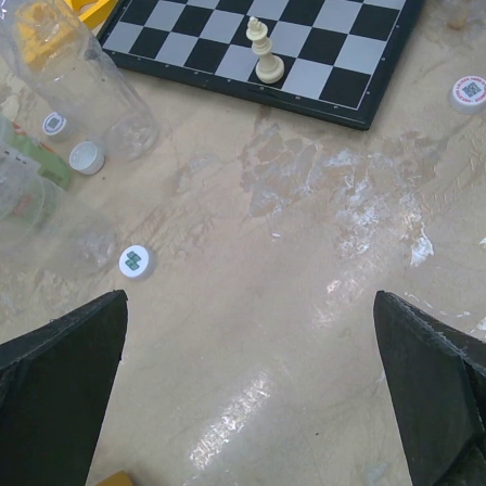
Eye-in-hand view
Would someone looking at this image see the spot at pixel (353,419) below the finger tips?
Yes.
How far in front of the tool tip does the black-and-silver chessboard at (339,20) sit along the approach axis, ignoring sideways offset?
315 mm more.
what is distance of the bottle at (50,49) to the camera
Maybe 289 mm.
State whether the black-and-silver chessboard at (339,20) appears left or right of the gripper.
The black-and-silver chessboard at (339,20)? right.
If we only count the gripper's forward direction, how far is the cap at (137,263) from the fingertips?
About 140 mm.
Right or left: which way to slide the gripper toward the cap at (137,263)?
My answer: left.
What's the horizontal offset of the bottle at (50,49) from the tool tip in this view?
Something like 144 mm left.
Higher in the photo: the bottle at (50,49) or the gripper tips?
In the photo, the bottle at (50,49) appears higher than the gripper tips.
